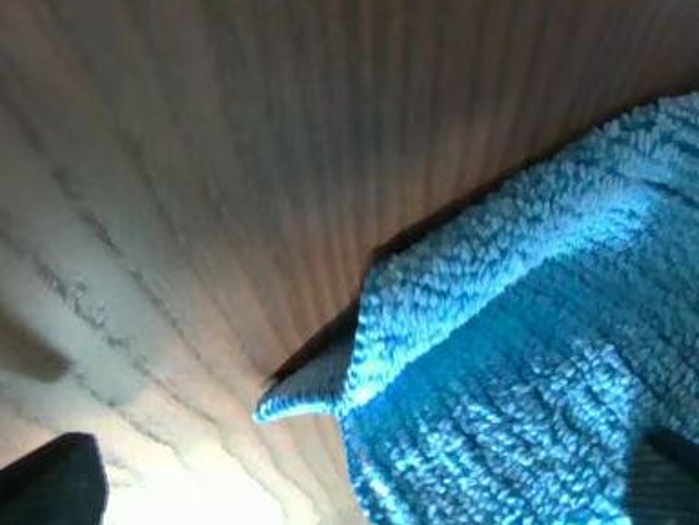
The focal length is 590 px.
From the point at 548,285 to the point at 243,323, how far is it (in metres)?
0.054

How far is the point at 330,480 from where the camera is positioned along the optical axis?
28.5 cm

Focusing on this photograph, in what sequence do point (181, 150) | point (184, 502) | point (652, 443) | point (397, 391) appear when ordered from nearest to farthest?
1. point (181, 150)
2. point (652, 443)
3. point (397, 391)
4. point (184, 502)

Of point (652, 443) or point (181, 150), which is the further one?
point (652, 443)

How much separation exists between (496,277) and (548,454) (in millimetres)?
29

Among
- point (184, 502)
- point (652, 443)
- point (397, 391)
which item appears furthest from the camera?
point (184, 502)

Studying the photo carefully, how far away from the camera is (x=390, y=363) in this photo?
0.339 feet

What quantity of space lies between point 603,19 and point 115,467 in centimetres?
13.1

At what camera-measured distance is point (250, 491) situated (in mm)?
220

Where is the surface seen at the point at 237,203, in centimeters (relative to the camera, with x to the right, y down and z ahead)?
(-1.4, -0.8, 7.5)

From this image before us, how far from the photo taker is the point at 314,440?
0.200 metres

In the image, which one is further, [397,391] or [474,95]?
[397,391]

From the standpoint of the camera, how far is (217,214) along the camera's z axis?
0.075 m

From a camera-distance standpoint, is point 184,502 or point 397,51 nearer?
point 397,51

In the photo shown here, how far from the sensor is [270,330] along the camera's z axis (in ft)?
0.367

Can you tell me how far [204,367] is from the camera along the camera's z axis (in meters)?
0.111

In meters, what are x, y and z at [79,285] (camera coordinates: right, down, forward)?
(-0.034, 0.003, 0.074)

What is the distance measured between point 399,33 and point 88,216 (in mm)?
39

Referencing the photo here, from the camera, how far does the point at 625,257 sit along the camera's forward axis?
10.0cm

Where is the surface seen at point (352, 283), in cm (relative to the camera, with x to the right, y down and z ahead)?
(0.0, 0.4, 11.1)

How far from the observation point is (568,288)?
0.102 meters

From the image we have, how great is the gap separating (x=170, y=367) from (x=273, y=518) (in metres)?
0.226

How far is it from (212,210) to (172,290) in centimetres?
1.7
